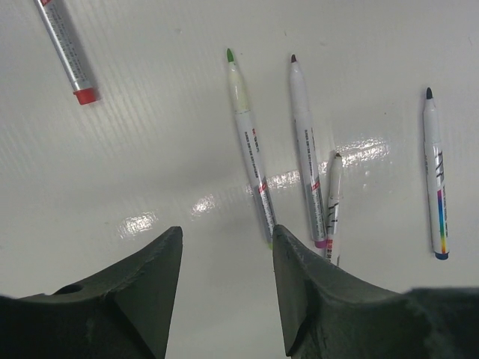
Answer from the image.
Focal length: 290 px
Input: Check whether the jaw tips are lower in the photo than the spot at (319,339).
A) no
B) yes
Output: A) no
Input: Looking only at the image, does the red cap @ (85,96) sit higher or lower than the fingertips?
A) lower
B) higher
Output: B) higher
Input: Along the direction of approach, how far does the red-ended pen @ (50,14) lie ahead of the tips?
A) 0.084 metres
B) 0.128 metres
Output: A) 0.084 metres
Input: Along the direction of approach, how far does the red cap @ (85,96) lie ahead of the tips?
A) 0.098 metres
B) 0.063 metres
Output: B) 0.063 metres
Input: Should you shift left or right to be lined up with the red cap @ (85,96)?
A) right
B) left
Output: B) left
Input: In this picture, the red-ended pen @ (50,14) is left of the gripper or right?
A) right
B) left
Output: B) left
